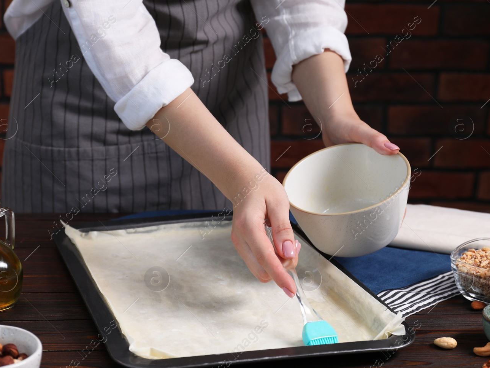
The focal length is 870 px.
In the real scene, the blue kitchen towel @ (386, 271) and the silicone pastry brush @ (310, 314) are separated by 18.4 centimetres, point to point.
Between the black baking pan and the parchment paper, the more distant from the lens is the parchment paper.
The distance between the lens and the silicone pastry brush is 98.4 centimetres.
